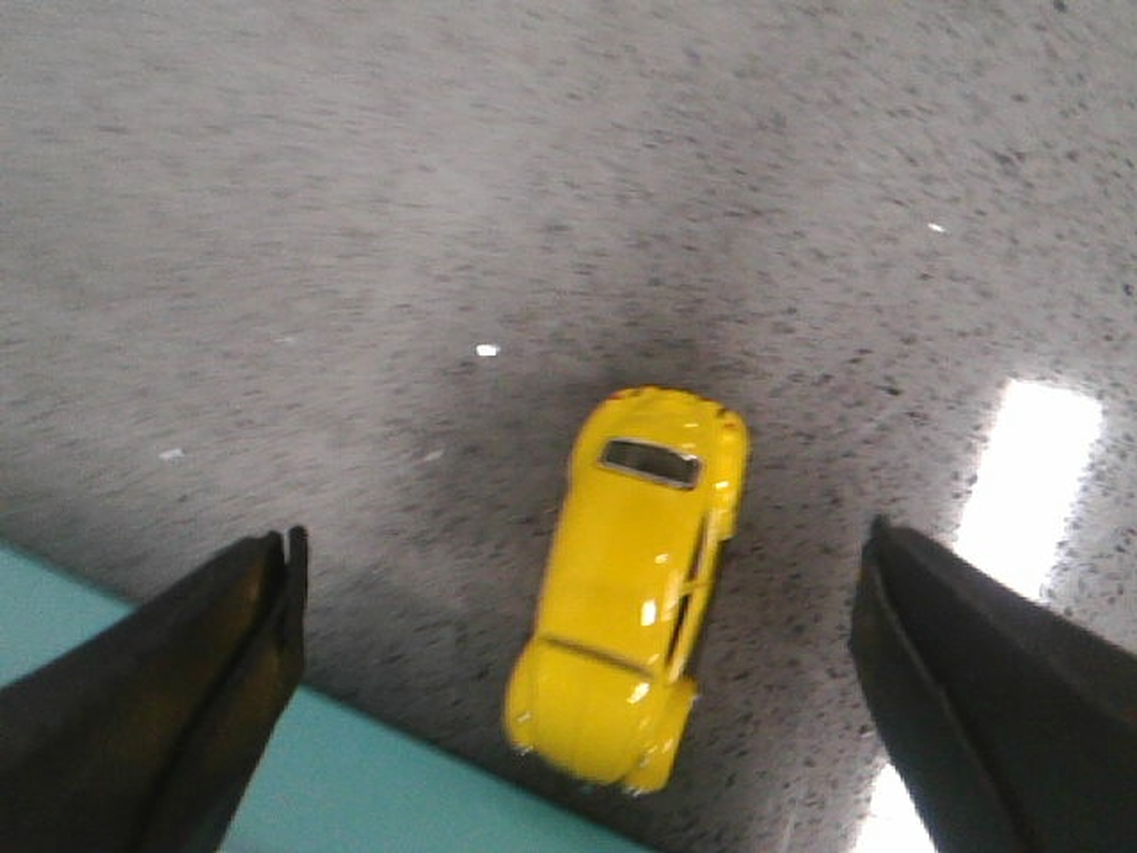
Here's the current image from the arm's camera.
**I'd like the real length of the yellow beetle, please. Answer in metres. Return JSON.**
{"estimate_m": 0.10}

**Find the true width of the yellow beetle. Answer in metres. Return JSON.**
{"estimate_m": 0.04}

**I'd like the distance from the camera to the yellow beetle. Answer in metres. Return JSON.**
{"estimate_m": 0.22}

